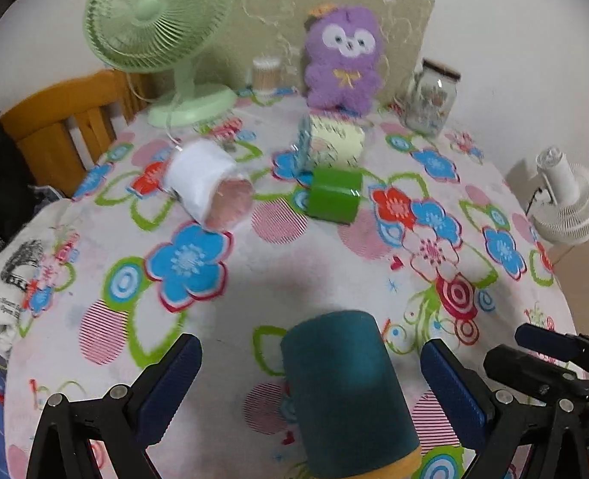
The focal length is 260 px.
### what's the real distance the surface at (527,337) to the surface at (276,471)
Roughly 20.8 cm in a straight line.

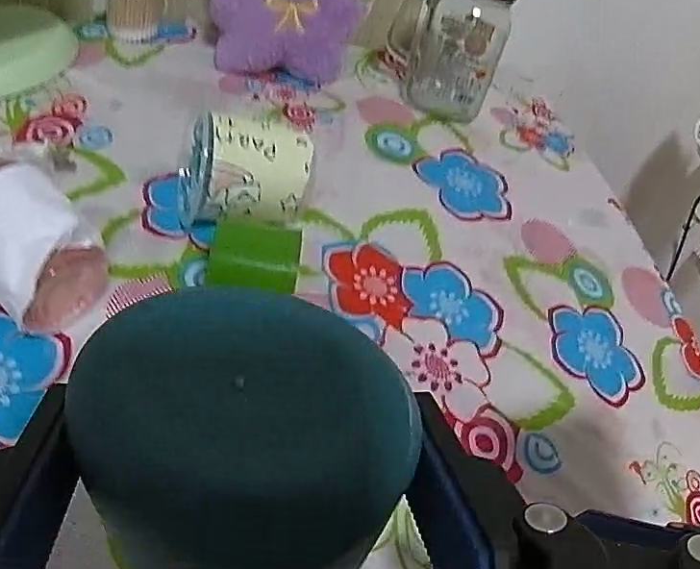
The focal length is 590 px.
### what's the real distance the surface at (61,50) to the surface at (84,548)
Roughly 42.8 cm in a straight line.

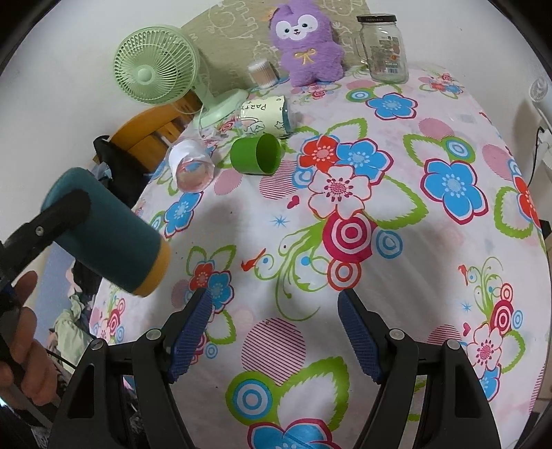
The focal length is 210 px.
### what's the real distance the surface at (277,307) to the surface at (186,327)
Roughly 11.0 cm in a straight line.

